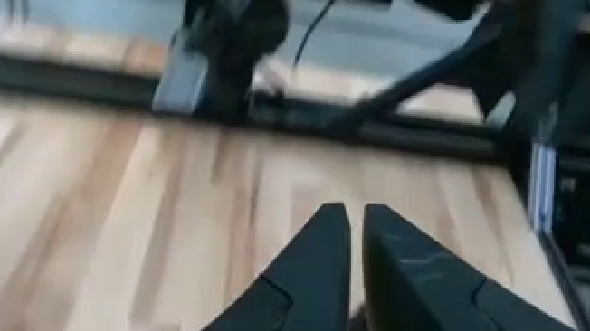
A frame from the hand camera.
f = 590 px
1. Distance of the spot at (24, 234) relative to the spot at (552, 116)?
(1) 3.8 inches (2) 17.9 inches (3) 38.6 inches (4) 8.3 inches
2
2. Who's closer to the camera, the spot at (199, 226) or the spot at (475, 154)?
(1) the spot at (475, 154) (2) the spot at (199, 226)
2
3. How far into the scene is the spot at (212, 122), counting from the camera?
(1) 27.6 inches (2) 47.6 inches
1
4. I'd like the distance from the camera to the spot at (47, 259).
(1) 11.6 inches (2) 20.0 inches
2
